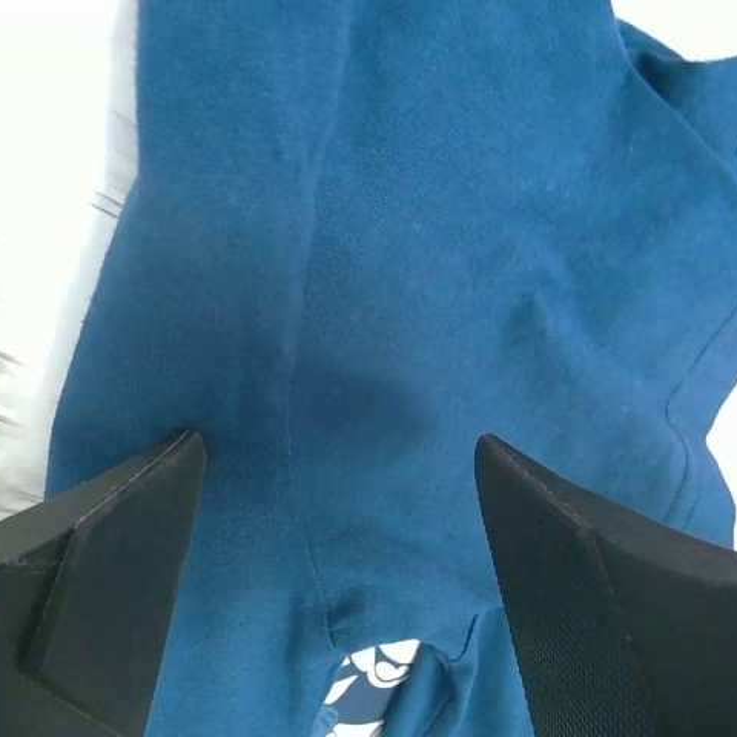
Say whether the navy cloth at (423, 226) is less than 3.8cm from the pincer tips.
No
